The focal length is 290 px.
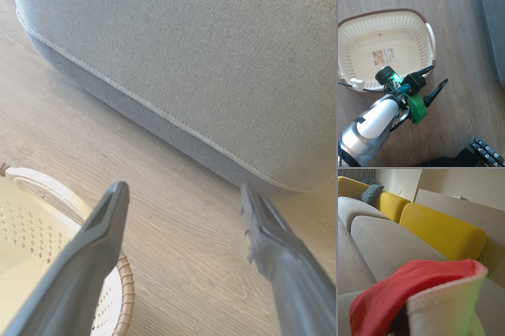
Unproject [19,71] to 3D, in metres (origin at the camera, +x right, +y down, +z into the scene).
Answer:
(-0.279, -0.181, 0.540)

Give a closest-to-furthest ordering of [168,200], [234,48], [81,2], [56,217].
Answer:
[56,217] → [234,48] → [81,2] → [168,200]

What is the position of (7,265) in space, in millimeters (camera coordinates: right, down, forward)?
(-189, 115, 350)

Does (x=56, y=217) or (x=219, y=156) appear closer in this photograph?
(x=56, y=217)

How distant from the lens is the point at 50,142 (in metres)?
0.475

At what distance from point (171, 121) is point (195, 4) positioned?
0.162 metres

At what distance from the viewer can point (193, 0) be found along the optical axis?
30.0 centimetres

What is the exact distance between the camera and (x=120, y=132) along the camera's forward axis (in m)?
0.530

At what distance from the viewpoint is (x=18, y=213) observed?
29.1 centimetres

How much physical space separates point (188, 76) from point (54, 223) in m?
0.230

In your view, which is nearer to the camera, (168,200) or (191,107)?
(191,107)

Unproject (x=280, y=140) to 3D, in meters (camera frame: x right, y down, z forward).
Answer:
(0.142, -0.035, 0.346)

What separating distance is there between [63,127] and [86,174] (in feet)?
0.334

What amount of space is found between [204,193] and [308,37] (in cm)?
30.7

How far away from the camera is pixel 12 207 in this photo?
0.288 meters

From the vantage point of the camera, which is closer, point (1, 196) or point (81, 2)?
point (1, 196)

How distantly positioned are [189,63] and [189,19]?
0.051 m

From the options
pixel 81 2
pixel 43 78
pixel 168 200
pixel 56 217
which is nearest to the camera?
pixel 56 217

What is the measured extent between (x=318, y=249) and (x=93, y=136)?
45.5 cm

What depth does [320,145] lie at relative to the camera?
0.330m

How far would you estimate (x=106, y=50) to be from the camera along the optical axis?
1.285ft

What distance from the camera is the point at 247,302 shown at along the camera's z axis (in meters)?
0.417

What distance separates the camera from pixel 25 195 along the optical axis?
268 millimetres
